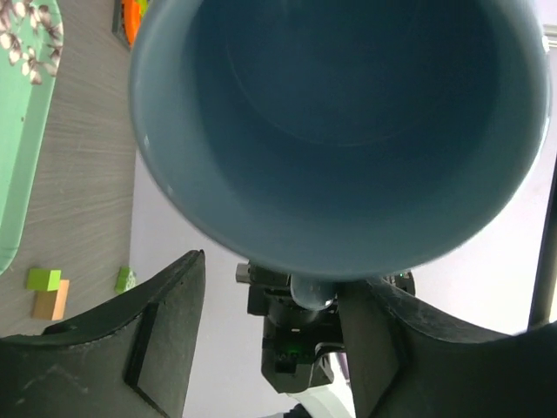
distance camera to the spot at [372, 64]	4.9 in
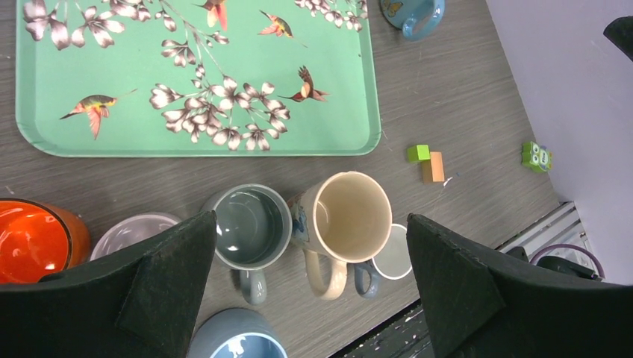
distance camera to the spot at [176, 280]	4.2 in
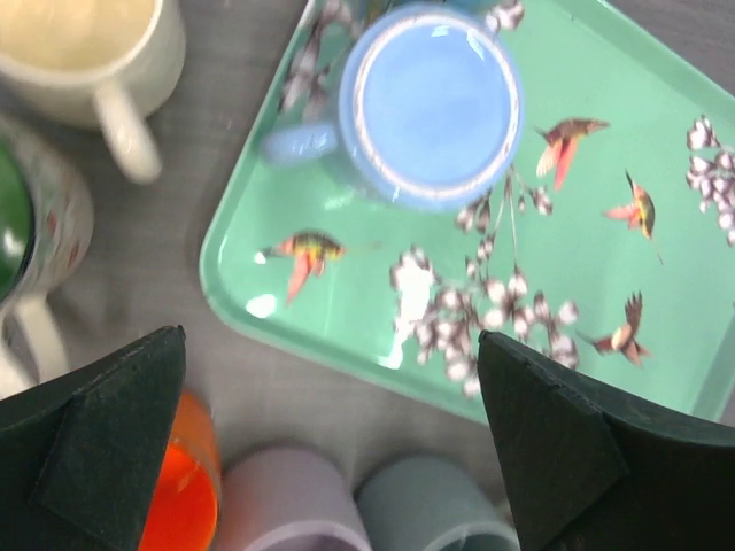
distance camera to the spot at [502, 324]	14.9 in
